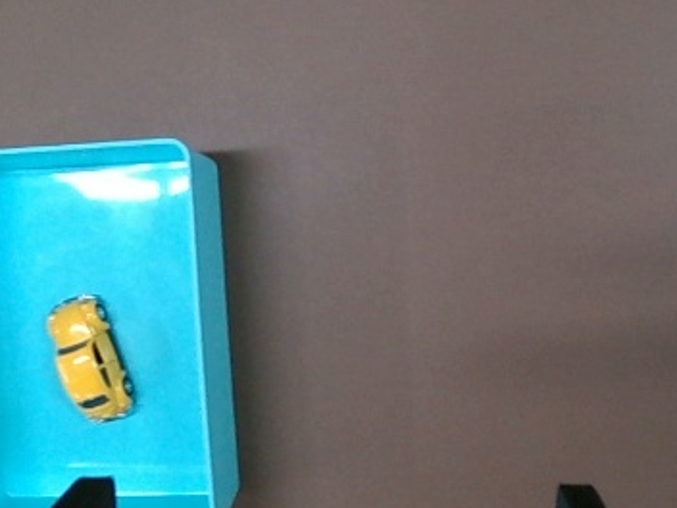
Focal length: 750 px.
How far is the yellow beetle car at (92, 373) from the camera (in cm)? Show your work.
Actual size ≈ 10.9 cm
Endpoints: (68, 301), (107, 419)
Apparent size = √((107 - 68)² + (419 - 301)²) = 124 px
Depth = focal length · actual size / apparent size = 750 · 10.9 / 124 = 65.9 cm
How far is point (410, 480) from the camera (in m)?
0.654
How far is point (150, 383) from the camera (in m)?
0.667
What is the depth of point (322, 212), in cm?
64.4
